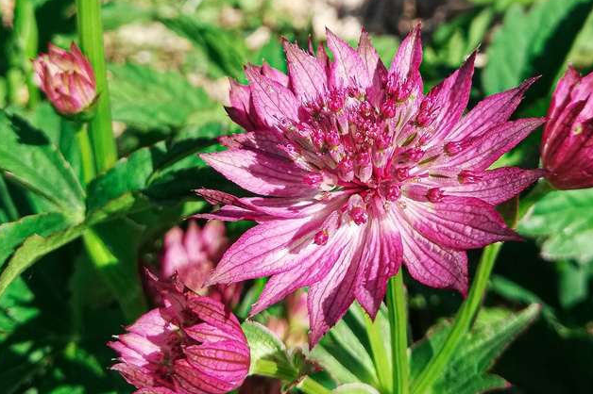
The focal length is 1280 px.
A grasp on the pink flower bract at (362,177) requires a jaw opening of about 3 centimetres.
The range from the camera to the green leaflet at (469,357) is 13 centimetres.
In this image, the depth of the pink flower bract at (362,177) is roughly 13 centimetres.
